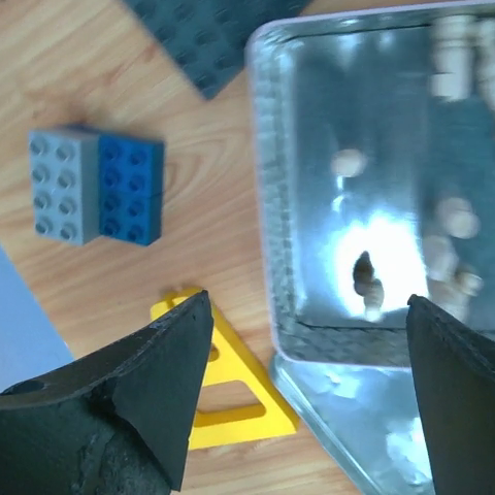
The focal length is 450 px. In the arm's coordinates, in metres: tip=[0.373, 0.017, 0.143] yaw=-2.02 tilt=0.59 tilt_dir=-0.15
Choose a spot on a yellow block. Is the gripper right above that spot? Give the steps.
Yellow block: pixel (267, 420)
Going straight down, the gripper lands at: (350, 214)
Error right in the picture ≈ -0.053 m
Error up in the picture ≈ -0.154 m
Picture right, in the arm's axes = (cos(yaw), sin(yaw)) = (cos(-2.02), sin(-2.02)) = (-0.434, -0.901)
Picture up, in the arm's axes = (-sin(yaw), cos(yaw)) = (0.901, -0.434)
Move = error right × picture right + error up × picture up = -0.053 × (-0.434, -0.901) + (-0.154) × (0.901, -0.434) = (-0.116, 0.115) m
Target = tip + move = (0.373, 0.017) + (-0.116, 0.115) = (0.257, 0.132) m
Length of the move = √((-0.116)² + 0.115²) = 0.163 m
Lined up (within 0.02 m)? 0.163 ≥ 0.02, so no
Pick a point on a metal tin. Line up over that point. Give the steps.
Metal tin: pixel (339, 66)
Going straight down, the gripper lands at: (350, 214)
Error right in the picture ≈ -0.010 m
Error up in the picture ≈ 0.082 m
Picture right, in the arm's axes = (cos(yaw), sin(yaw)) = (cos(-2.02), sin(-2.02)) = (-0.434, -0.901)
Picture up, in the arm's axes = (-sin(yaw), cos(yaw)) = (0.901, -0.434)
Move = error right × picture right + error up × picture up = -0.010 × (-0.434, -0.901) + 0.082 × (0.901, -0.434) = (0.078, -0.027) m
Target = tip + move = (0.373, 0.017) + (0.078, -0.027) = (0.451, -0.010) m
Length of the move = √(0.078² + (-0.027)²) = 0.083 m
Lined up already (within 0.02 m)? 0.083 ≥ 0.02, so no
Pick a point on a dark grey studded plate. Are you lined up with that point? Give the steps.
Dark grey studded plate: pixel (203, 30)
Going straight down, the gripper lands at: (350, 214)
Error right in the picture ≈ -0.082 m
Error up in the picture ≈ 0.099 m
Picture right, in the arm's axes = (cos(yaw), sin(yaw)) = (cos(-2.02), sin(-2.02)) = (-0.434, -0.901)
Picture up, in the arm's axes = (-sin(yaw), cos(yaw)) = (0.901, -0.434)
Move = error right × picture right + error up × picture up = -0.082 × (-0.434, -0.901) + 0.099 × (0.901, -0.434) = (0.125, 0.031) m
Target = tip + move = (0.373, 0.017) + (0.125, 0.031) = (0.498, 0.048) m
Length of the move = √(0.125² + 0.031²) = 0.129 m
Lined up (within 0.02 m)? 0.129 ≥ 0.02, so no
